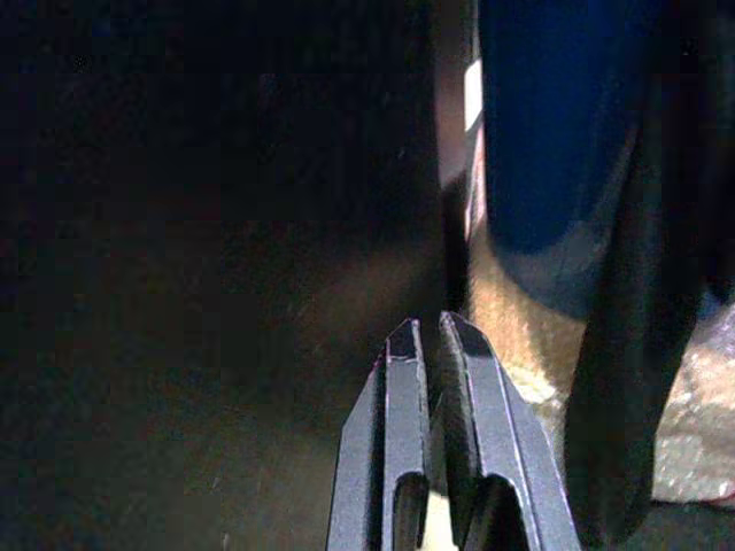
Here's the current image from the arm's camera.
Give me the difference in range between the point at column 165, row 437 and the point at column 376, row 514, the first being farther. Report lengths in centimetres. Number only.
10.6
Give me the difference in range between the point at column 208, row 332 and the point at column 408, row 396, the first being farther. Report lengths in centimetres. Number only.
9.7
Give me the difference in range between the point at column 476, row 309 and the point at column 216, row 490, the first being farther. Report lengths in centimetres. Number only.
24.9
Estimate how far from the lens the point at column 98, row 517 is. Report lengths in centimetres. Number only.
15.2
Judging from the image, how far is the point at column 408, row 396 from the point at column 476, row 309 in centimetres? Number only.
38.4
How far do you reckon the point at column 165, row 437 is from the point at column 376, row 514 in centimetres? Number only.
13.3
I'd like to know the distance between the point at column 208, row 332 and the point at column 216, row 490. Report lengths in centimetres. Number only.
7.6
